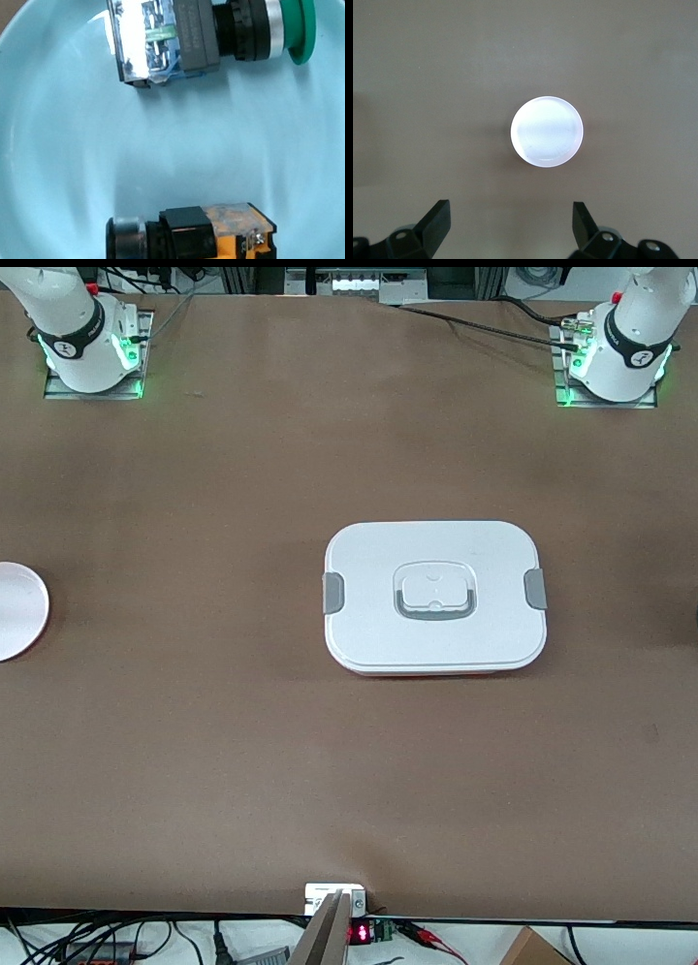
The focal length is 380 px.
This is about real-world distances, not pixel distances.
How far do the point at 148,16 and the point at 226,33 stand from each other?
0.031 m

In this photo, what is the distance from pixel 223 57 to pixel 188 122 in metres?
0.034

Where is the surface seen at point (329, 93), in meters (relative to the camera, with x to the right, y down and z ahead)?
(0.074, -0.017, 0.172)

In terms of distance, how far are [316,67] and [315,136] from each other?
33mm

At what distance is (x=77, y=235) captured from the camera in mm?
181

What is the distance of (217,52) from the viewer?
0.146 metres

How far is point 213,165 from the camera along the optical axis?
0.178 m

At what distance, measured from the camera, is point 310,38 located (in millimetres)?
146

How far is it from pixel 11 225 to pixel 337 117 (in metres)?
0.156

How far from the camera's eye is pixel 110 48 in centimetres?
17.4

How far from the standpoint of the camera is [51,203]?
0.180 m

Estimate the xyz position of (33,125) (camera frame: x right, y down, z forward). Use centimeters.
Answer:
(-6.3, -0.2, 17.6)

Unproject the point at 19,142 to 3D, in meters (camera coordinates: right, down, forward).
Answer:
(-0.069, 0.006, 0.176)

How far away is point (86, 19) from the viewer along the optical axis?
171 mm

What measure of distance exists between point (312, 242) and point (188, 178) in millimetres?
68

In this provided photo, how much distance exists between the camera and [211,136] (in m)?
0.177

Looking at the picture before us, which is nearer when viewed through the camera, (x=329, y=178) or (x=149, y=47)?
(x=149, y=47)

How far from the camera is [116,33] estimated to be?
0.481 feet

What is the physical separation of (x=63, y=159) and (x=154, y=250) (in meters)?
0.062

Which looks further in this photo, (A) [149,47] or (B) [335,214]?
(B) [335,214]
